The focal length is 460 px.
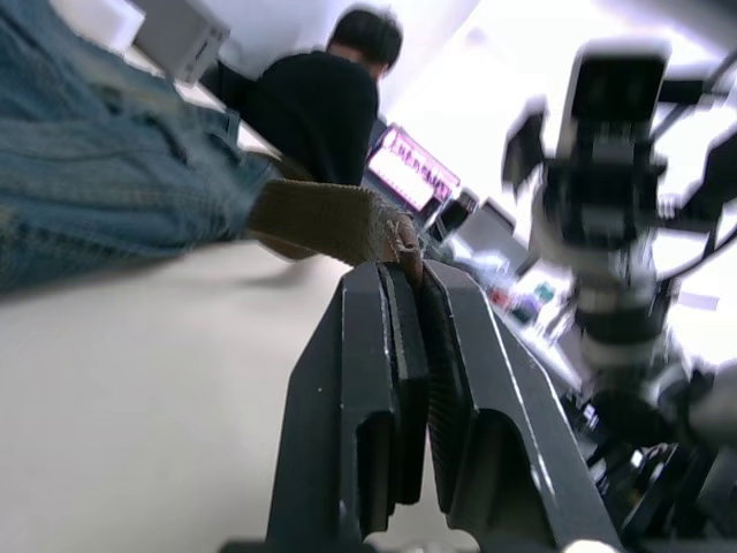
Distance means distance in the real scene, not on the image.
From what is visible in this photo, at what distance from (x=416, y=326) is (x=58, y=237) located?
0.673ft

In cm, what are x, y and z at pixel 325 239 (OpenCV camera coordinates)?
(-1.1, -1.0, 13.1)

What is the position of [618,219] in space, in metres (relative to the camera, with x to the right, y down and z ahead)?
(0.134, -0.029, 0.233)

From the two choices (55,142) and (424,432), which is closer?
(424,432)

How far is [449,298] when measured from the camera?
0.229ft

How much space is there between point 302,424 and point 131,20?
0.667 meters

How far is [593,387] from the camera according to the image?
14.55 inches

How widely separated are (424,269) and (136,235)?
0.224m

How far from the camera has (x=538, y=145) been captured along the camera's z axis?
0.242 metres

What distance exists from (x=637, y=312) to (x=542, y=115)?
172 mm

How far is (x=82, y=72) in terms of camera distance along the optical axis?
0.387m

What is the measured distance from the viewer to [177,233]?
0.292 m

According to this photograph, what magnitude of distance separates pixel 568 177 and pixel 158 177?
0.857 ft

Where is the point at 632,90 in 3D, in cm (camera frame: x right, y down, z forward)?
(13.7, -9.4, 22.6)

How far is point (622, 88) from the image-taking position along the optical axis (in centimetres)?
22.7

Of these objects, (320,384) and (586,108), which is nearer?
(320,384)

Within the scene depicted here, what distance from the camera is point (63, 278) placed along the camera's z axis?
0.700ft

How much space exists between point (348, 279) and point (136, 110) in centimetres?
41.6

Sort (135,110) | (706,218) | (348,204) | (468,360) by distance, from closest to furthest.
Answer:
1. (468,360)
2. (348,204)
3. (706,218)
4. (135,110)

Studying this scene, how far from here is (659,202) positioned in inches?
9.04

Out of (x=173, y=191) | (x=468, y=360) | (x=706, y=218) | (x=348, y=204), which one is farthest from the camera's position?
(x=173, y=191)

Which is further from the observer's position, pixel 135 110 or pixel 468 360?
pixel 135 110

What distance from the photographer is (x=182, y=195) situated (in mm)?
320
